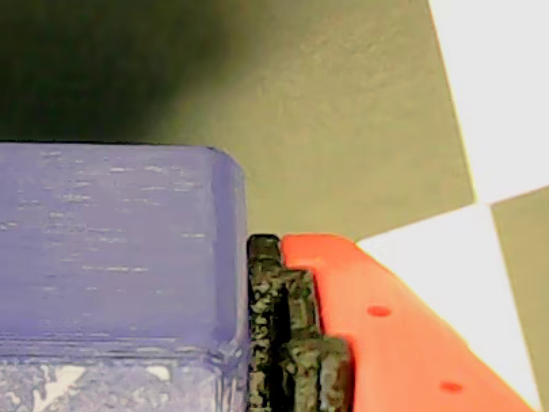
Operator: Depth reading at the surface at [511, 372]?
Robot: 193 millimeters.
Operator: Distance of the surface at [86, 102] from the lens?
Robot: 166 millimeters.
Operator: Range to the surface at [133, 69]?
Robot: 165 millimeters.
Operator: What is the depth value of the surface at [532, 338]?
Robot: 191 millimeters.
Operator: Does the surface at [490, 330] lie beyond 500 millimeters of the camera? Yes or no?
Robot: No.
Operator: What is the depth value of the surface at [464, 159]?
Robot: 178 millimeters.
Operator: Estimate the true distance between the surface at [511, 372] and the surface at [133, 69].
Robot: 104 millimeters.
